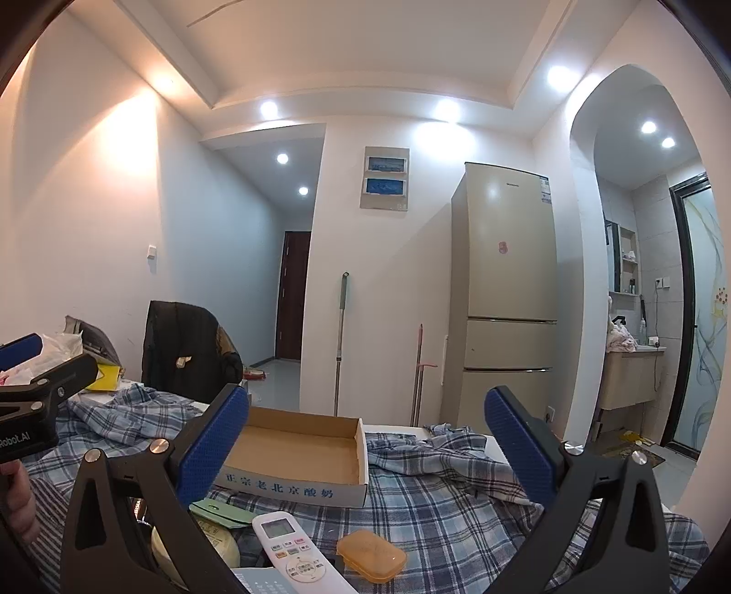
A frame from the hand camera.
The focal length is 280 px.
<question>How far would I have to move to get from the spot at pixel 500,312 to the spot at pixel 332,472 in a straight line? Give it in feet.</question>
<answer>approximately 3.8 feet</answer>
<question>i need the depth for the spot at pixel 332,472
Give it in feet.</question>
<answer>approximately 1.1 feet</answer>
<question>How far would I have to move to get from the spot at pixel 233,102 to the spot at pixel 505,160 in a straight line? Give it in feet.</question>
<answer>approximately 7.0 feet</answer>
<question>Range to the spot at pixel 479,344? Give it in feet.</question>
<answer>approximately 4.1 feet</answer>
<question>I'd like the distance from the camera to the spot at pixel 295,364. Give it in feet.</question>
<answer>approximately 13.7 feet</answer>
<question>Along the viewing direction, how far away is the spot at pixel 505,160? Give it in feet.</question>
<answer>approximately 5.7 feet</answer>
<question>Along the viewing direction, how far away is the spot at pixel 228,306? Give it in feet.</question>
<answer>approximately 9.8 feet</answer>
